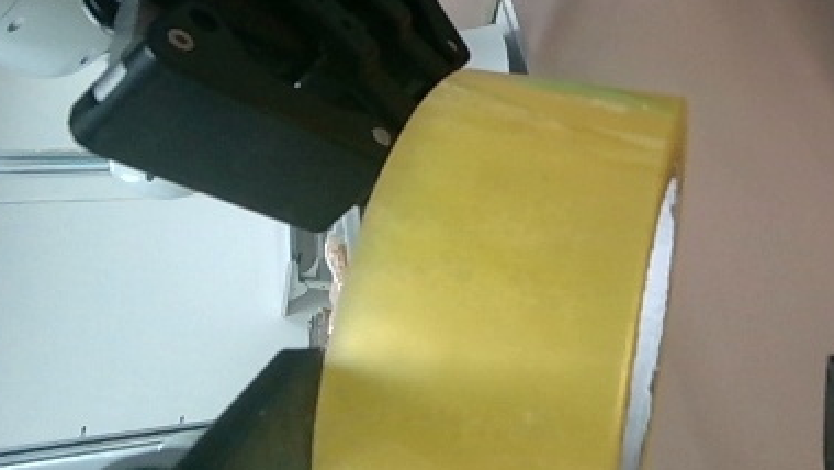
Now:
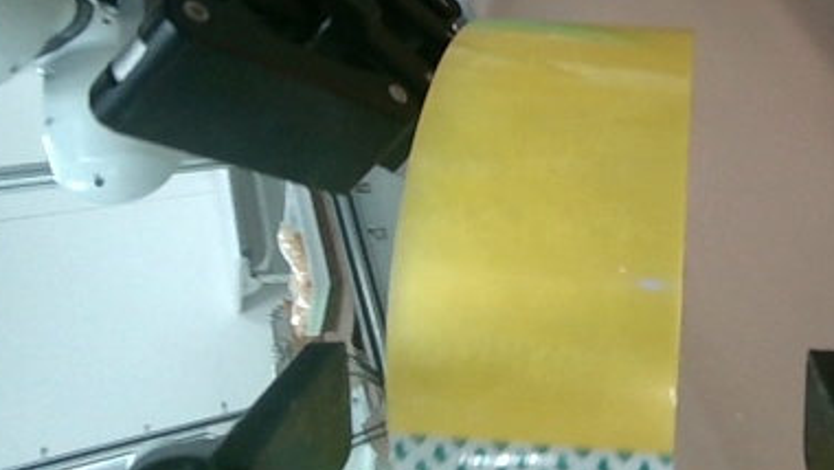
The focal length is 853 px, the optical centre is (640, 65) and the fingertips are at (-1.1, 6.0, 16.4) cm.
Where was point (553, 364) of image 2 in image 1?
[484, 438]
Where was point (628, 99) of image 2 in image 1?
[598, 166]
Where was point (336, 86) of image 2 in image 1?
[316, 125]
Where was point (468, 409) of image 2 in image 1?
out of view
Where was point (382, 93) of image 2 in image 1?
[364, 135]
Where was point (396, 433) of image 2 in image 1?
out of view
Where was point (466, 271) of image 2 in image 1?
[407, 329]
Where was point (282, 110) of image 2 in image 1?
[255, 138]
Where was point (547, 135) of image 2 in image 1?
[502, 190]
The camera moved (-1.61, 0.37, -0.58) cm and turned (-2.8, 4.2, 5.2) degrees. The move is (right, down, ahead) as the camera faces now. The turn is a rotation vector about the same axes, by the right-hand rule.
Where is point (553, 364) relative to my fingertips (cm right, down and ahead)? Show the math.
Match in image 1: (484, 438)
Lens distortion: small
Without the rotation = (484, 438) rotated by (2.8, -4.2, -5.2) degrees = (455, 410)
Shift in x = 455 - 553 = -98 px
Pixels from centre = 455 - 640 = -185 px
Depth = (focal length * move right - pixels from centre * move ahead) / shift = (853 * (-1.61) - (-185) * (-0.58)) / (-98) = (-1373.33 - 107.3) / (-98) = -1480.63 / (-98) = 15.1 cm
Right of the camera = (x - centre x) * depth / focal length = (553 - 640) * 15.1 / 853 = -1.5 cm
Down from the camera = (y - centre y) * depth / focal length = (364 - 65) * 15.1 / 853 = 5.3 cm
Offset = (right, down, depth) - fingertips = (-1.5, 5.3, 15.1) - (-1.1, 6.0, 16.4) = (-0.4, -0.7, -1.3) cm
Is that point where the fingertips would close? yes
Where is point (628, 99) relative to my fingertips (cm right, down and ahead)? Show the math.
Match in image 1: (598, 166)
Lens distortion: small
Without the rotation = (598, 166) rotated by (2.8, -4.2, -5.2) degrees = (543, 131)
Shift in x = 543 - 628 = -85 px
Pixels from centre = 543 - 640 = -97 px
Depth = (focal length * move right - pixels from centre * move ahead) / shift = (853 * (-1.61) - (-97) * (-0.58)) / (-85) = (-1373.33 - 56.26) / (-85) = -1429.59 / (-85) = 16.8 cm
Right of the camera = (x - centre x) * depth / focal length = (628 - 640) * 16.8 / 853 = -0.2 cm
Down from the camera = (y - centre y) * depth / focal length = (99 - 65) * 16.8 / 853 = 0.7 cm
Offset = (right, down, depth) - fingertips = (-0.2, 0.7, 16.8) - (-1.1, 6.0, 16.4) = (0.9, -5.3, 0.4) cm
Is that point where the fingertips would close? no
